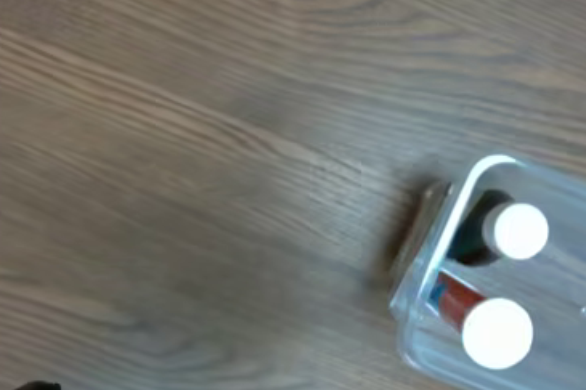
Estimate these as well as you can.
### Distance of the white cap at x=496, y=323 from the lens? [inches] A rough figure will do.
10 inches or so.

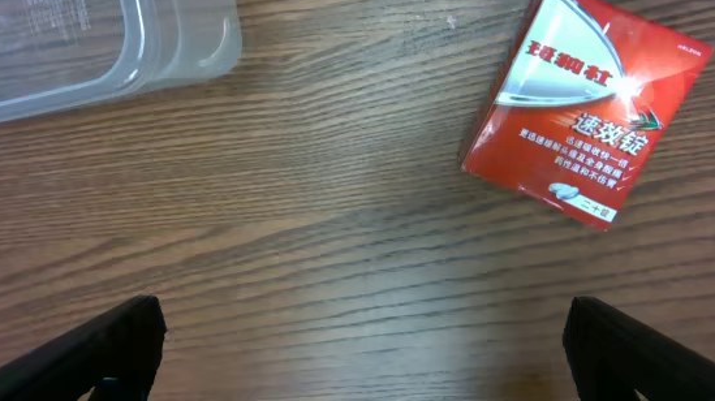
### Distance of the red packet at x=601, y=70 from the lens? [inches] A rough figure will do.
7 inches or so.

